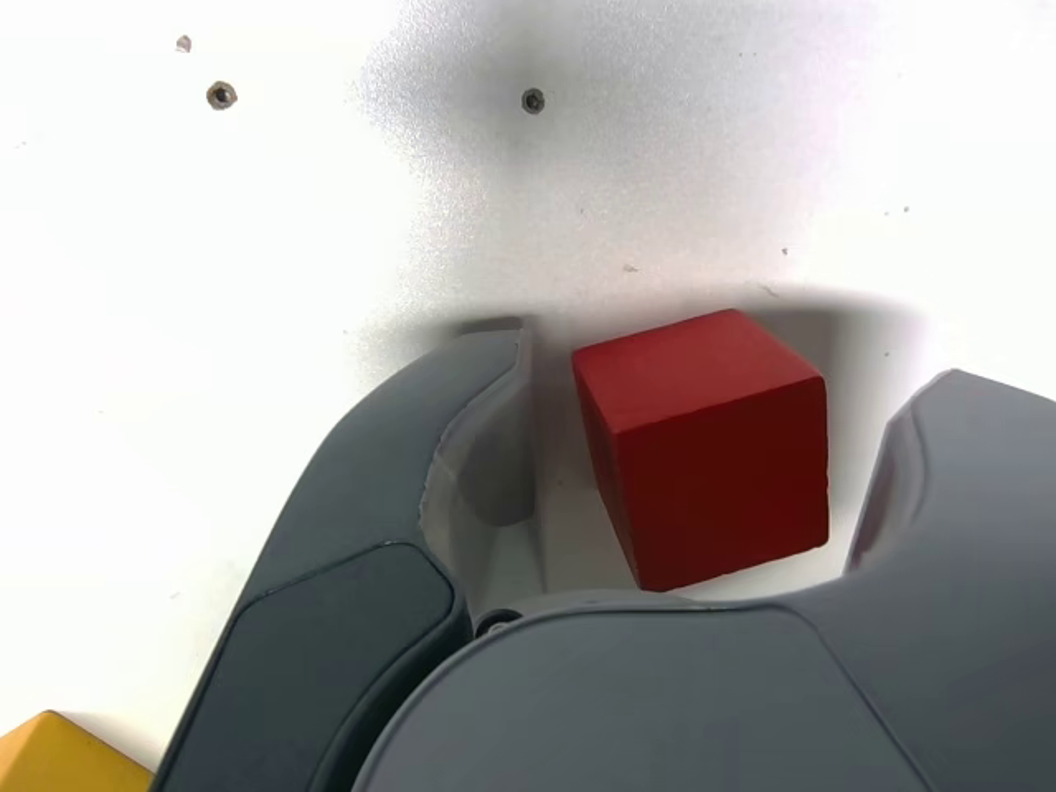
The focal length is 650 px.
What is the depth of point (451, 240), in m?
0.136
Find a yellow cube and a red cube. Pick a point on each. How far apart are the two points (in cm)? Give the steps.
Yellow cube: at (58, 751), depth ~ 16.7 cm
Red cube: at (702, 443), depth ~ 11.8 cm
Difference in the image plane ~ 17.6 cm
Depth difference = 16.7 - 11.8 = 4.9 cm
Total distance = sqrt(difference in the image plane**2 + depth difference**2) = sqrt(17.6**2 + 4.9**2) = 18.3 cm
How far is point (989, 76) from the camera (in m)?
0.136
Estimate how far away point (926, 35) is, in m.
0.131
